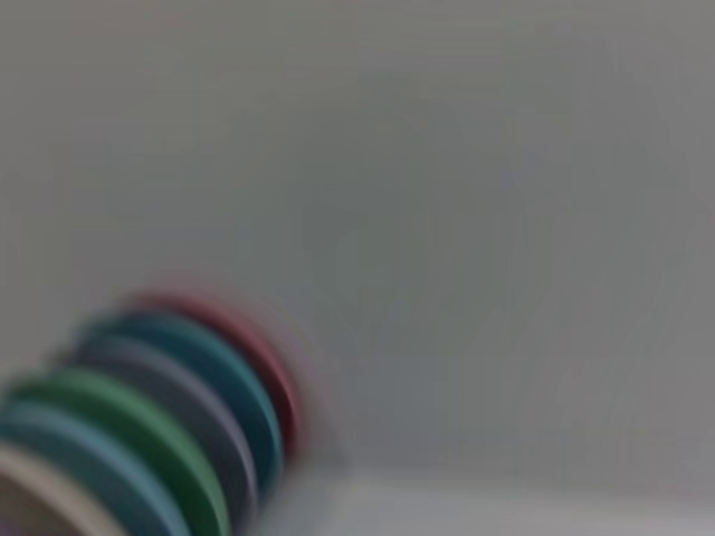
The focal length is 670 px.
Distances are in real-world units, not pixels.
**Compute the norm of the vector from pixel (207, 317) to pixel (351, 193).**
About 5.5 inches.

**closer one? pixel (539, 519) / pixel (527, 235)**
Pixel (527, 235).

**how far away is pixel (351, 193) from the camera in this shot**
About 16.5 inches.

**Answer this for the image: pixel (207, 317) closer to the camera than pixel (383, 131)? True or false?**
False.

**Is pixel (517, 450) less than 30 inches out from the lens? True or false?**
True.

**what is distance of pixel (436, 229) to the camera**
About 16.2 inches.

